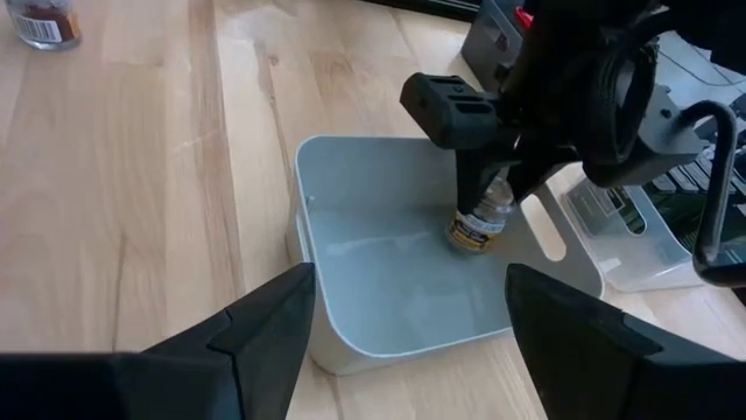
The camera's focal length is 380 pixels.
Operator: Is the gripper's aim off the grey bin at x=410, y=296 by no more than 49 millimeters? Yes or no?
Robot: no
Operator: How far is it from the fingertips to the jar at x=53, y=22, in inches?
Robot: 13.9 inches
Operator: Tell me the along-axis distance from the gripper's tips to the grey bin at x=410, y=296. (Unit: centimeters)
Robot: 15.2 centimeters
